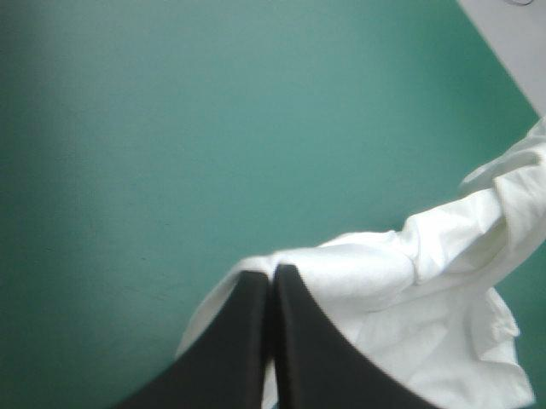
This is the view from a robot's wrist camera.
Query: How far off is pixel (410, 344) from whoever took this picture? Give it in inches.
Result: 17.4 inches
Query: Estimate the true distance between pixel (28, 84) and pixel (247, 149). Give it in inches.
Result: 10.2 inches
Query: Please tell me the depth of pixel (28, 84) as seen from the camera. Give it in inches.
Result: 19.0 inches
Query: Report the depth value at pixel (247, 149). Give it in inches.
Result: 20.9 inches
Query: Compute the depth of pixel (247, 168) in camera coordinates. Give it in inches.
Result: 20.4 inches
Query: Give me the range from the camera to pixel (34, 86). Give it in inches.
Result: 19.0 inches
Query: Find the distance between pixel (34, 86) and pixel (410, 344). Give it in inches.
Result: 19.7 inches
